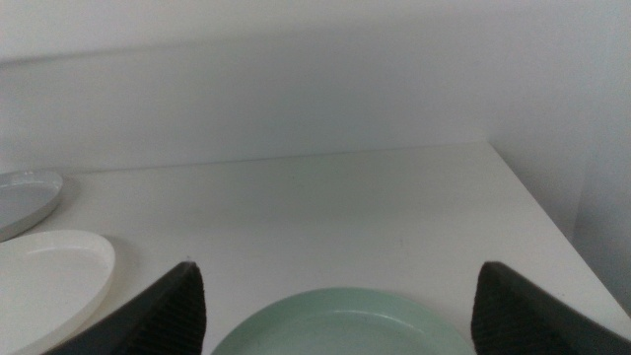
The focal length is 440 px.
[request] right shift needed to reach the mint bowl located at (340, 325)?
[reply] Yes.
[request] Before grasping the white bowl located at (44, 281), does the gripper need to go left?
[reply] Yes.
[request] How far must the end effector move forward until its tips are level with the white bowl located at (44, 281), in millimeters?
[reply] About 269 mm.
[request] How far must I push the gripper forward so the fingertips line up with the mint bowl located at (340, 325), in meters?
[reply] 0.185 m from the fingertips.
